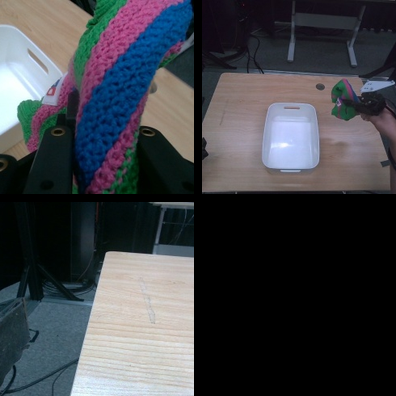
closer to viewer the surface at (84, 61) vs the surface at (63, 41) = The surface at (84, 61).
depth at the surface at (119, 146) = 6.5 cm.
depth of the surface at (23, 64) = 37.5 cm.
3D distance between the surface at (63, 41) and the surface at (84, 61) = 42.3 cm.
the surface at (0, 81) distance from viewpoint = 35.5 cm.
